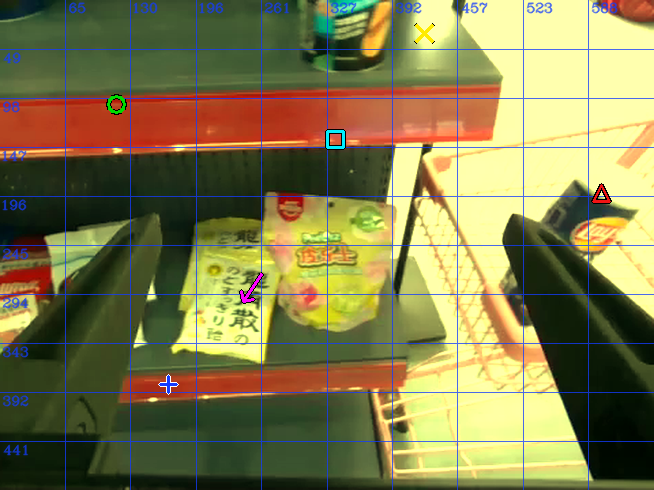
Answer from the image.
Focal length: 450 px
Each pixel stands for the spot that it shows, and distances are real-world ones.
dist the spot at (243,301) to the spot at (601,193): 0.466 m.
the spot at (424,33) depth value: 0.382 m.
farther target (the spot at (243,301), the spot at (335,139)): The spot at (243,301).
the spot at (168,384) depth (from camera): 0.621 m.
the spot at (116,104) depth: 0.307 m.
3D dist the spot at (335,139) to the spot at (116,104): 0.159 m.
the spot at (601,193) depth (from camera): 0.447 m.
